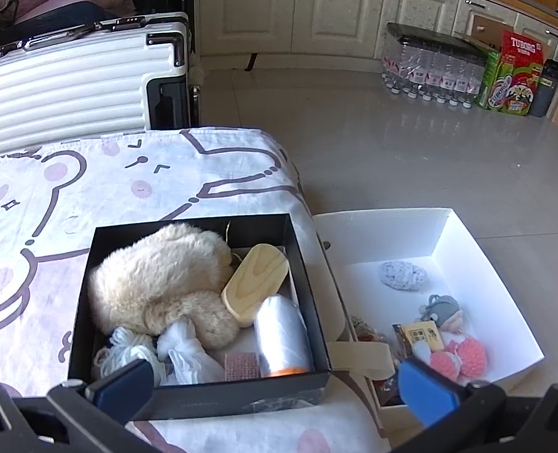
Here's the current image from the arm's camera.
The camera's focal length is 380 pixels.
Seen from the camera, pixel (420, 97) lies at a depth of 52.7 in.
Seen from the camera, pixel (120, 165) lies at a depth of 22.1 in.
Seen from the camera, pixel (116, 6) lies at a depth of 36.1 in.
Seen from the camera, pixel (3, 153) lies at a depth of 23.0 in.
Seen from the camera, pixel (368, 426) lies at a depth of 11.9 in.
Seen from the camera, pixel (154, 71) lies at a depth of 22.5 in.
